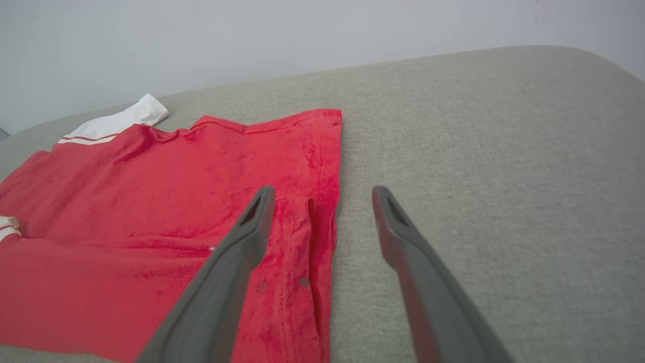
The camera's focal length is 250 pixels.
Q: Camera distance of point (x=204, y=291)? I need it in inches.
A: 2.5
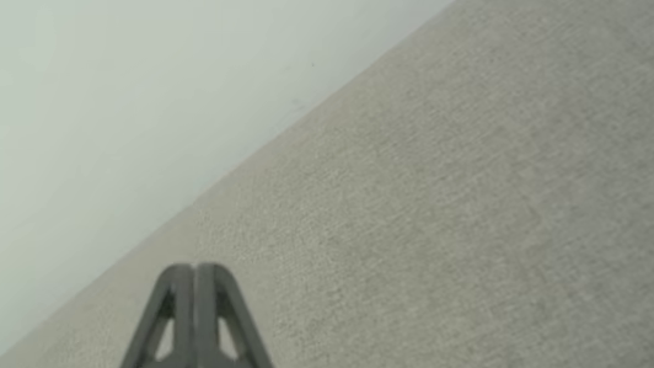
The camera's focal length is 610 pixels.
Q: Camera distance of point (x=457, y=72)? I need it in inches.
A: 14.1
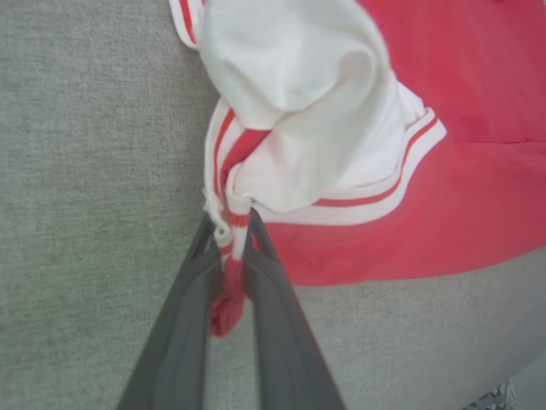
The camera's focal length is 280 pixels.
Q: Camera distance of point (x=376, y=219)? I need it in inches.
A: 6.0
